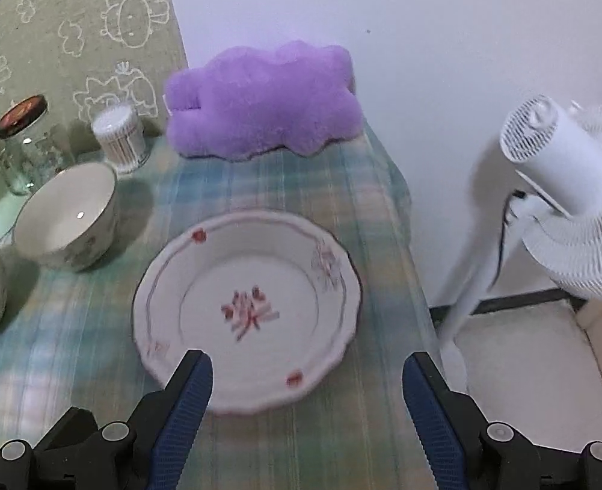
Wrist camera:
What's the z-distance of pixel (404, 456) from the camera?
8.5 in
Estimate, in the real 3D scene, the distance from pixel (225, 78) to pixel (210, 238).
7.3 in
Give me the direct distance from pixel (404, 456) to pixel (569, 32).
23.0 in
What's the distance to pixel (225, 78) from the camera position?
14.8 in
